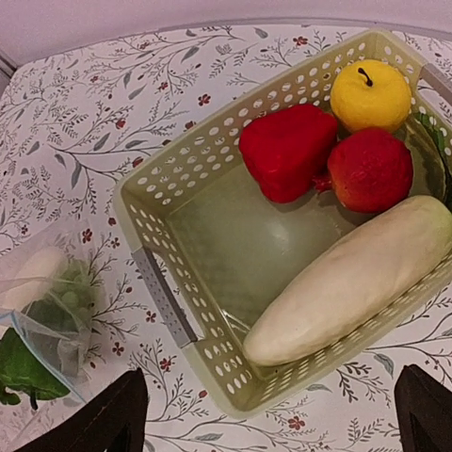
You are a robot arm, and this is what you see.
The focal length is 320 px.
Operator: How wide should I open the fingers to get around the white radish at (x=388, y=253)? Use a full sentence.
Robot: For the white radish at (x=388, y=253), the width is 0.060 m.
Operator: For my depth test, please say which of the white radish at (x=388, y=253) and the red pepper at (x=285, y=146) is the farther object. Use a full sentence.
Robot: Measured from the camera, the farther of the white radish at (x=388, y=253) and the red pepper at (x=285, y=146) is the red pepper.
